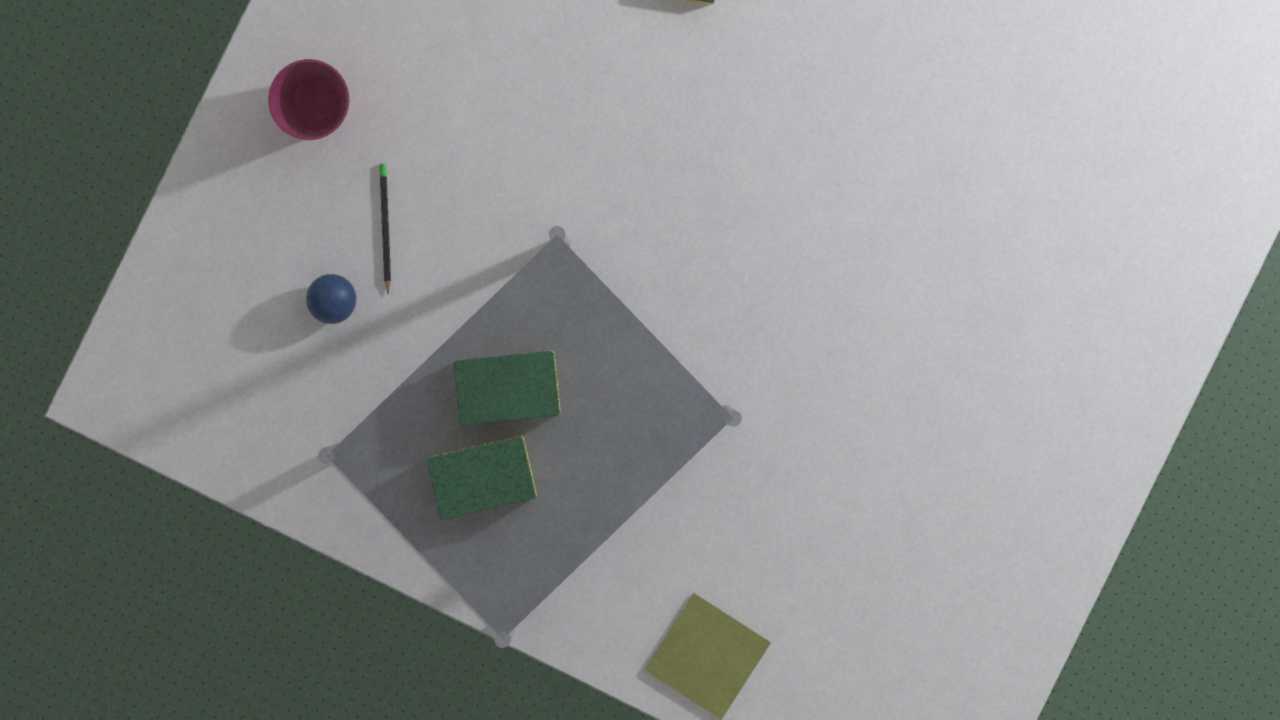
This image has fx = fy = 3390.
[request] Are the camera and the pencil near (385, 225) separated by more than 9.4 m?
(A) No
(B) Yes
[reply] A
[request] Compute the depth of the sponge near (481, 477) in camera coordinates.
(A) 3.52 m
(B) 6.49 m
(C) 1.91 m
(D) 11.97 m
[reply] A
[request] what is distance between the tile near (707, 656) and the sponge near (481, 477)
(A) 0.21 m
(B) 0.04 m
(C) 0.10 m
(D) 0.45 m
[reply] D
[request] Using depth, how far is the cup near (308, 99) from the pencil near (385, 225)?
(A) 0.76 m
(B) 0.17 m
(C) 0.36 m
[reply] B
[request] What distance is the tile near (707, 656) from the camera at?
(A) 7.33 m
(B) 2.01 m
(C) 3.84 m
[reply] C
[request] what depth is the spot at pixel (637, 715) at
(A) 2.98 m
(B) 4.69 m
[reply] B
